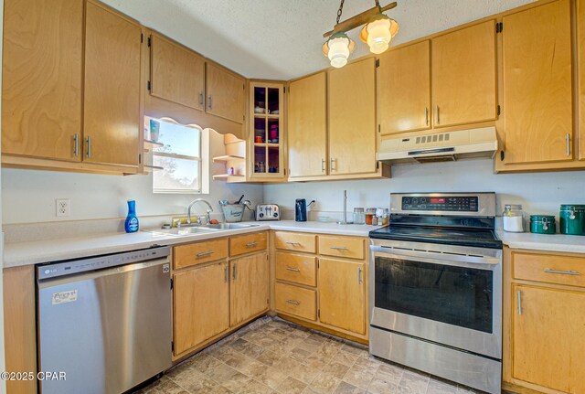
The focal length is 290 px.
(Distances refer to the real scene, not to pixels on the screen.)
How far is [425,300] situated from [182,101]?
231 cm

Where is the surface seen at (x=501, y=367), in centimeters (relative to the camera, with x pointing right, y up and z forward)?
(124, -101, 170)

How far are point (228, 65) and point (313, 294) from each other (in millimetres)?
2173

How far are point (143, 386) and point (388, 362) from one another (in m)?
1.64

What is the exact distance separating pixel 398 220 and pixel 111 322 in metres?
2.20

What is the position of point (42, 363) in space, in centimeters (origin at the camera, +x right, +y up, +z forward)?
(-121, -81, 139)

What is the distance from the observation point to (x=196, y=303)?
2.05 metres

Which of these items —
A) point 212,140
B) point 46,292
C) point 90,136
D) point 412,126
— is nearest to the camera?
point 46,292

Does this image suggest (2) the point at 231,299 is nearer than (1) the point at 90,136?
No

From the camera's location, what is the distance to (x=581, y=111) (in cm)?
178

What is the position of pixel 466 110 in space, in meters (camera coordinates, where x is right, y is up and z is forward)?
(1.27, 0.63, 2.08)

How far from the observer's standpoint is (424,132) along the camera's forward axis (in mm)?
2236

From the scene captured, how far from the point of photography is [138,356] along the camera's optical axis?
67.7 inches

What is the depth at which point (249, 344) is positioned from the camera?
7.46 ft

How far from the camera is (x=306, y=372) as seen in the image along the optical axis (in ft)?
6.34

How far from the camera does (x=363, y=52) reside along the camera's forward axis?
7.97 feet

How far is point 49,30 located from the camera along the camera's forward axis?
1603mm

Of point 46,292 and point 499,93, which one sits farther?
point 499,93

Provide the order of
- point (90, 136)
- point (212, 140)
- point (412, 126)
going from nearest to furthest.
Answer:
point (90, 136) → point (412, 126) → point (212, 140)

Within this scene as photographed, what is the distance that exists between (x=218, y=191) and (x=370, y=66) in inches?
74.5

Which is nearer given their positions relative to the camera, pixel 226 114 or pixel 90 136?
pixel 90 136

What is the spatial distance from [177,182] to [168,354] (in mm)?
1499

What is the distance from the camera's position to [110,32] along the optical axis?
1.85 m
